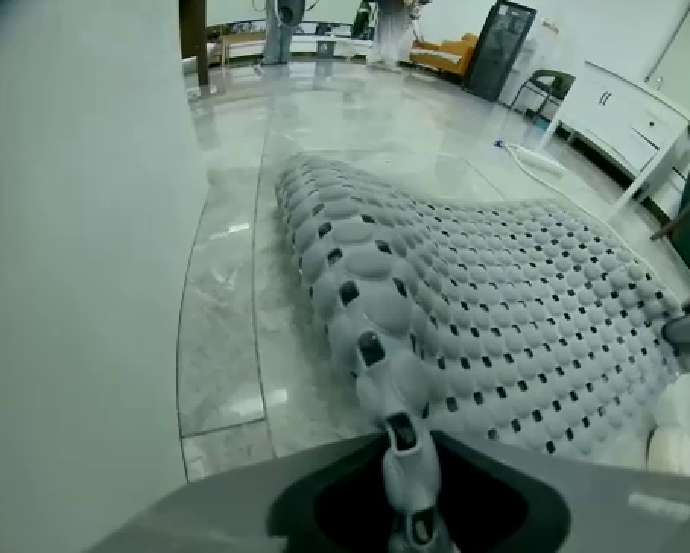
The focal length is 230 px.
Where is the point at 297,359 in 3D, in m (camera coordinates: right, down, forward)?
(-0.036, 0.059, 0.161)

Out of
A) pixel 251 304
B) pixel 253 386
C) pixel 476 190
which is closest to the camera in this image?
pixel 253 386

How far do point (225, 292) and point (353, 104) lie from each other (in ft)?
2.415

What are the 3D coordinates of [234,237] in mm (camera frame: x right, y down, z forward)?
(-117, -42, 243)

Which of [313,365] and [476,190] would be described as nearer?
[313,365]

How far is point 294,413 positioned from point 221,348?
7.6 centimetres

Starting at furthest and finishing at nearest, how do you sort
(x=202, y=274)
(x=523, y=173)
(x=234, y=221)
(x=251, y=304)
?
(x=523, y=173) → (x=234, y=221) → (x=202, y=274) → (x=251, y=304)

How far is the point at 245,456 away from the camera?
11.8 centimetres

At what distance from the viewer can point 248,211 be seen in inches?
10.72

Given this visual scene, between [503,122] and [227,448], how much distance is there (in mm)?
1583

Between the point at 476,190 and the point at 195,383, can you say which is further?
the point at 476,190

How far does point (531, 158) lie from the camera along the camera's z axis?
1.665 feet

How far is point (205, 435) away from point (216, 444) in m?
0.010

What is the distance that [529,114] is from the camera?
1.864m

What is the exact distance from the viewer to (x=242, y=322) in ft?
0.591

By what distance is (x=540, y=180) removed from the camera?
17.23 inches

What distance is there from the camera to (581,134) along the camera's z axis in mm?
1324

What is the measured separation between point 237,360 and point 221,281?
8.0 cm

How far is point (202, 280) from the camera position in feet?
0.682

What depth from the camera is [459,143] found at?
50.9 centimetres

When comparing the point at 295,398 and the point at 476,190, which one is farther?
the point at 476,190

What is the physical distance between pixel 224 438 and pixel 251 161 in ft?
1.237

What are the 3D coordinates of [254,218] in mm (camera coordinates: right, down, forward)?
(-104, -67, 265)
